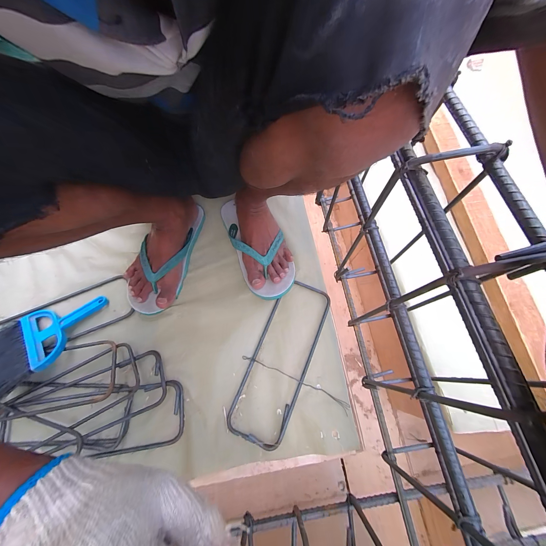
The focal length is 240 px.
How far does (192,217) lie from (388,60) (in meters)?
0.498

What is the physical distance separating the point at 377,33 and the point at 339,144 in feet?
0.163

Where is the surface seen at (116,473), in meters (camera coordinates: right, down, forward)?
(-0.112, 0.143, 0.170)

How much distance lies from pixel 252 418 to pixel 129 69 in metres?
0.477

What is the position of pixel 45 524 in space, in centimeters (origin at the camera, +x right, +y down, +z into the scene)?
(-13.5, 14.9, 14.2)

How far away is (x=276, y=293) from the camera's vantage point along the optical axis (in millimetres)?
463

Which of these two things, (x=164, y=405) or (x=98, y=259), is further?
(x=98, y=259)

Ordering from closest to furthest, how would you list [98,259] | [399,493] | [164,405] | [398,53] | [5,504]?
[398,53], [5,504], [399,493], [164,405], [98,259]

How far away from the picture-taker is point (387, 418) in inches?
23.96

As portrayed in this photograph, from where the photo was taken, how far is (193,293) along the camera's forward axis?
50.0 centimetres

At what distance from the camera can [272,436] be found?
40.2 cm

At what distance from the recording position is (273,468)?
0.387m

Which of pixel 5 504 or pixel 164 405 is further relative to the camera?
pixel 164 405

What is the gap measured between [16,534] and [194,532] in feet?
0.332

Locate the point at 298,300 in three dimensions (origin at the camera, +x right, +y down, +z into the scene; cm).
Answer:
(5.3, 5.8, 49.4)

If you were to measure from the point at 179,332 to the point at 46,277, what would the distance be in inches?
12.68

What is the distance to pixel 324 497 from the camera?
538 mm

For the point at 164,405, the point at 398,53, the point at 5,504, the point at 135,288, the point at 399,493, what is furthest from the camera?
the point at 135,288

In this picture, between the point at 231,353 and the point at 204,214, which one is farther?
the point at 204,214

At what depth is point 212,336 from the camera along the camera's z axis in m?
0.463

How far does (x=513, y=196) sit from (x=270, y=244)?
0.361 metres

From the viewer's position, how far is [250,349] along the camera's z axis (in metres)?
0.457

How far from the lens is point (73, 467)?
0.555 feet
